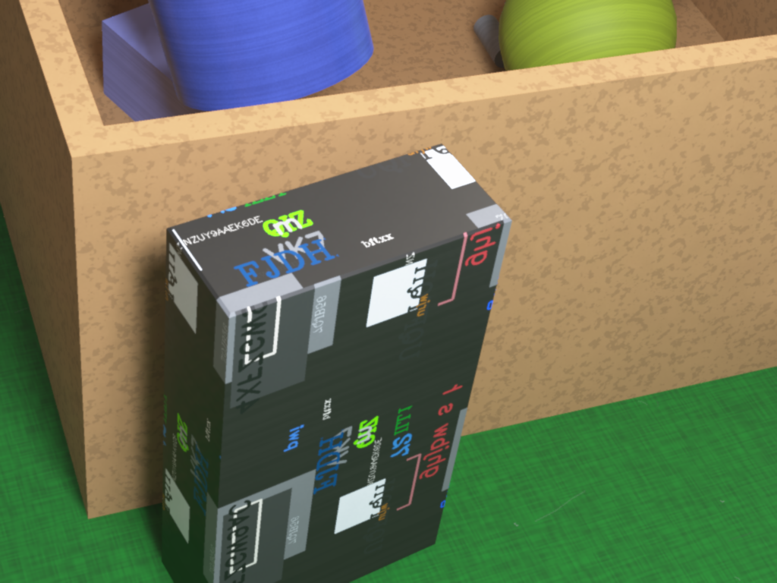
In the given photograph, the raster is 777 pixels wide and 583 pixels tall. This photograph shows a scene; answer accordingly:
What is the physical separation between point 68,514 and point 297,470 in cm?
11.9

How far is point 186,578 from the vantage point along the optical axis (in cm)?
50.0

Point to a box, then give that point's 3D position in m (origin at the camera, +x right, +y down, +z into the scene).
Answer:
[323,370], at (-0.019, 0.023, 0.427)

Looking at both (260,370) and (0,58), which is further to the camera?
(0,58)

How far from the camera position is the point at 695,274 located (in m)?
0.558

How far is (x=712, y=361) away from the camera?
606 millimetres

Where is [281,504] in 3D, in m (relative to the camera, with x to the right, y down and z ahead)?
(-0.034, 0.067, 0.464)

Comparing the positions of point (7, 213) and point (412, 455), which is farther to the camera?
point (7, 213)

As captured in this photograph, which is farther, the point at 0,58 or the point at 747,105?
the point at 0,58

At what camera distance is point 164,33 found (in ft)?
1.958

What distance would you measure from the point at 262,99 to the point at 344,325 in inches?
7.72

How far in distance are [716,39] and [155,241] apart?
439 millimetres

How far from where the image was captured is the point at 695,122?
0.496 metres

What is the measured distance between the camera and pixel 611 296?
54.9cm

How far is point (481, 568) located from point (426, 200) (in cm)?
16.9

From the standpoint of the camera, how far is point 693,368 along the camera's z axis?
60.4 cm

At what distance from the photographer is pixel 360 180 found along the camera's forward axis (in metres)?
0.431

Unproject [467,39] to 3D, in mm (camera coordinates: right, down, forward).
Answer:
(41, -130, 763)
